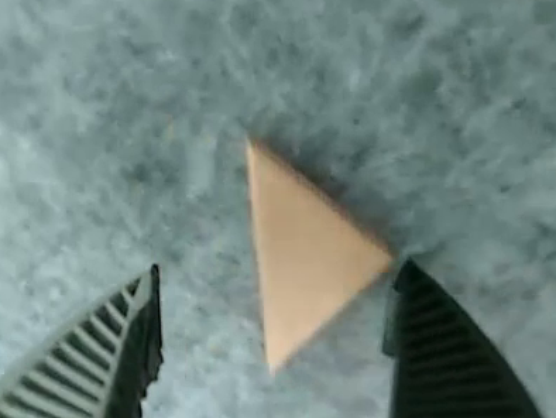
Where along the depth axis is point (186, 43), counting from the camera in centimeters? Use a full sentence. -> Point (186, 43) lies at roughly 11.9 centimeters from the camera.
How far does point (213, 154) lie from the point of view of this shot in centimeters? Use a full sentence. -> From the viewpoint of this photo, point (213, 154) is 12.5 centimeters away.
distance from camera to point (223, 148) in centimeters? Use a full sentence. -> The image puts point (223, 148) at a depth of 12.5 centimeters.
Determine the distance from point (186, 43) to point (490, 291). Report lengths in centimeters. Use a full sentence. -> The straight-line distance between point (186, 43) and point (490, 291) is 7.7 centimeters.
